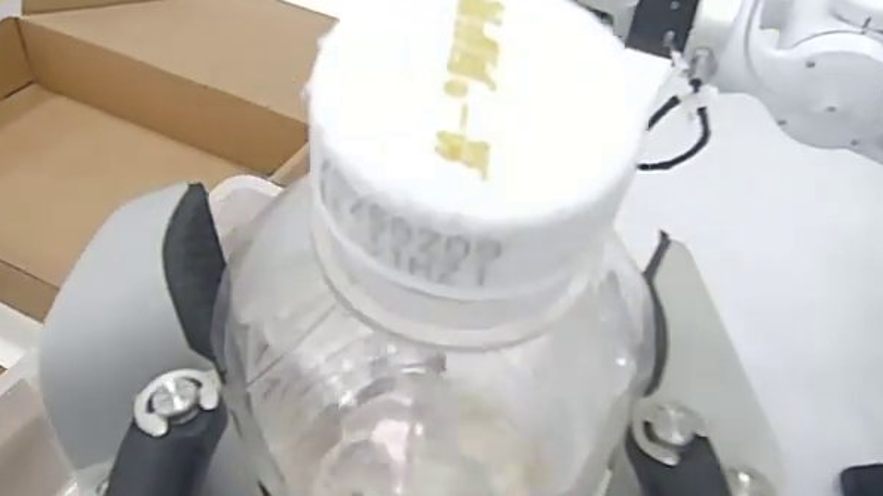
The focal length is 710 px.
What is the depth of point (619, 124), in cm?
7.7
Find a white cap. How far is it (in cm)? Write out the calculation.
Pixel: (477, 137)
Opposite edges: (312, 162), (637, 150)
Apparent span = sqrt((637 - 312)^2 + (162 - 150)^2) = 325 px
Actual span: about 3.5 cm
Distance = focal length * actual span / apparent span = 710 * 3.5 / 325 = 7.6 cm
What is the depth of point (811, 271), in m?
1.68
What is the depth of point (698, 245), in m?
1.70
